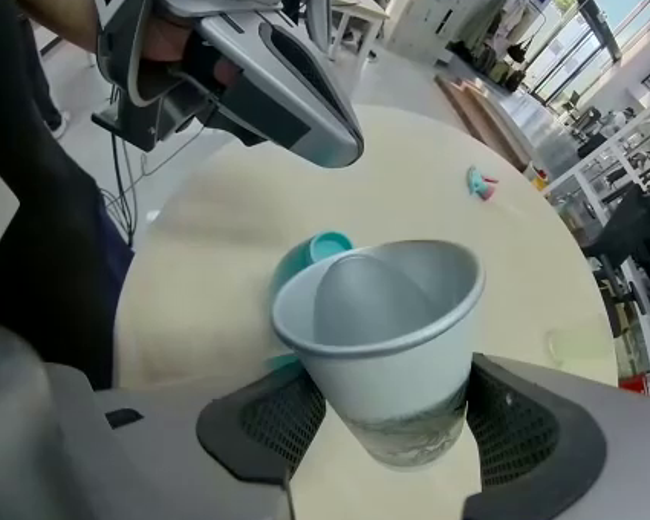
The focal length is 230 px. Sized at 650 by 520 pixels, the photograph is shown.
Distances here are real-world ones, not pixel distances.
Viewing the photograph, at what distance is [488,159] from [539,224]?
21.2 centimetres

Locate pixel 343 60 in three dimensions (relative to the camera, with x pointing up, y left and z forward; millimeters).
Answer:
(2178, -61, 2057)

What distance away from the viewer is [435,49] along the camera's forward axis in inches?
93.95

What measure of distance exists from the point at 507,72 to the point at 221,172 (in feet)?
16.406

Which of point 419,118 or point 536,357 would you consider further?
point 419,118

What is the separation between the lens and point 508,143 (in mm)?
1782

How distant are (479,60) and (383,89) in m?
2.441

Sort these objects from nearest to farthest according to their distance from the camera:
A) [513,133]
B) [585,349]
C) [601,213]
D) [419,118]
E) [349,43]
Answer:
[585,349] → [419,118] → [601,213] → [513,133] → [349,43]

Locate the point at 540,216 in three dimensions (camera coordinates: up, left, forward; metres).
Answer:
(0.108, -0.539, 0.412)

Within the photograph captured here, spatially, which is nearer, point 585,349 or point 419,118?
point 585,349

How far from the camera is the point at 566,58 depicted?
6.493ft

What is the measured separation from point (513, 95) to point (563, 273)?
4.792m

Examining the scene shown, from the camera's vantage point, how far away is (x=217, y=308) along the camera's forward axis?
0.226 m

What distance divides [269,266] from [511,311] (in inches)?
14.11

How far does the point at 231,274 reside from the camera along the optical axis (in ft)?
0.796

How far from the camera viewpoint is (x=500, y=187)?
1.356 feet

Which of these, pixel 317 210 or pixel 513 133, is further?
pixel 513 133

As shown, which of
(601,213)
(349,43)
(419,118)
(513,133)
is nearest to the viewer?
(419,118)

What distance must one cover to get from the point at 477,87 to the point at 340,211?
12.325ft

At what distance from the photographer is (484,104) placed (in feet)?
6.759

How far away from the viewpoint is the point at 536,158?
179.1 cm

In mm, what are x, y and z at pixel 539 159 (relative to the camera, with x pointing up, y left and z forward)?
(1201, -2443, 1791)

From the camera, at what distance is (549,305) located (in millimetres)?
303
